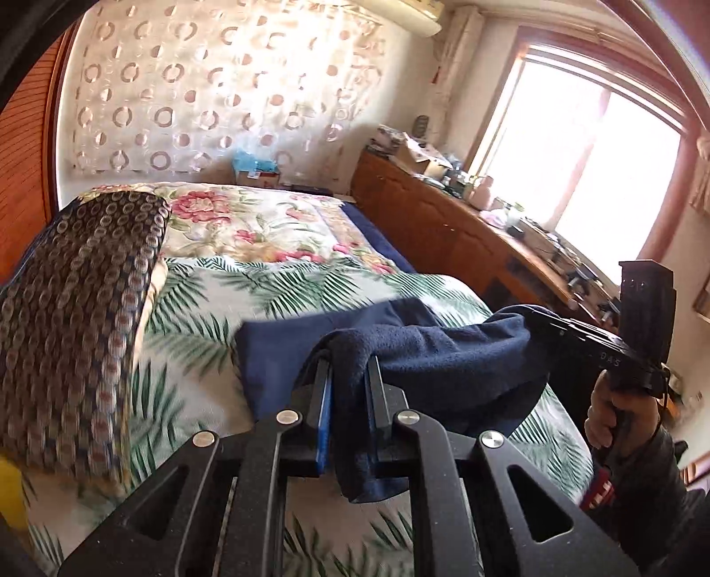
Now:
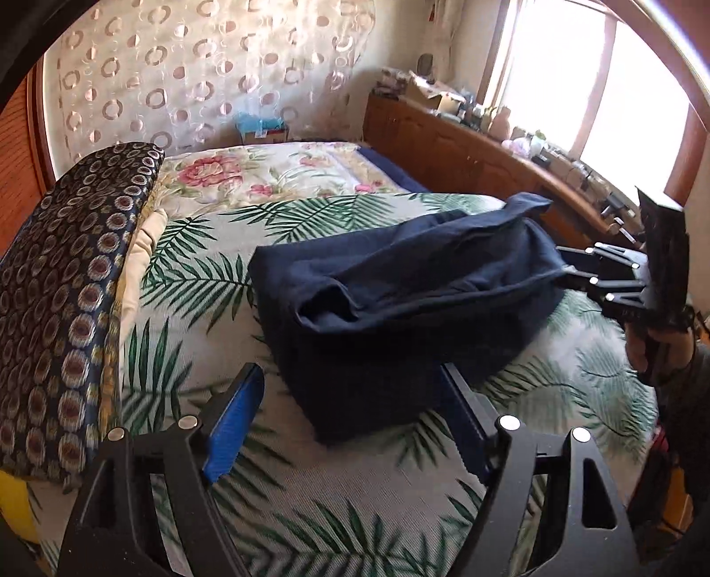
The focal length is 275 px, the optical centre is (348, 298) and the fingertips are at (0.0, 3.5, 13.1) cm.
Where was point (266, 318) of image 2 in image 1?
[246, 378]
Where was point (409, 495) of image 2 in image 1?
[340, 520]
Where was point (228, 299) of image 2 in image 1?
[216, 356]
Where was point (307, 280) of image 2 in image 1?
[280, 355]
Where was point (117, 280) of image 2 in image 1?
[135, 331]
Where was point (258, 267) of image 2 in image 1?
[242, 338]
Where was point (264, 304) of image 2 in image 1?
[245, 370]
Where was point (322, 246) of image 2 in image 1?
[293, 326]
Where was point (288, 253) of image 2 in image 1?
[265, 329]
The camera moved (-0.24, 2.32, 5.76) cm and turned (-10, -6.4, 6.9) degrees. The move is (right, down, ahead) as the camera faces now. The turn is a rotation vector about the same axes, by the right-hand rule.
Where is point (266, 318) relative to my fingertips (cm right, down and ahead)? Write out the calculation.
Match in image 1: (246, 378)
Lens distortion: too large to triangulate
Estimated depth ≈ 16.0 cm
Right of the camera = (x - centre x) · depth / focal length = (266 - 348) · 16.0 / 275 = -4.8 cm
Down from the camera = (y - centre y) · depth / focal length = (318 - 298) · 16.0 / 275 = 1.2 cm
Offset = (right, down, depth) - fingertips = (-4.8, 1.2, 16.0) - (0.0, 3.5, 13.1) = (-4.8, -2.3, 2.9) cm
If I closed now, would that point be between the fingertips? no
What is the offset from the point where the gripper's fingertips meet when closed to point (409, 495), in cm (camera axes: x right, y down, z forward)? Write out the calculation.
Match in image 1: (340, 520)
Lens distortion: too large to triangulate
Estimated depth ≈ 11.5 cm
Right of the camera ≈ 3.2 cm
Down from the camera ≈ 10.4 cm
Offset = (right, down, depth) - fingertips = (3.2, 10.4, 11.5) - (0.0, 3.5, 13.1) = (3.2, 6.9, -1.6) cm
If I closed now, would that point be between the fingertips? no
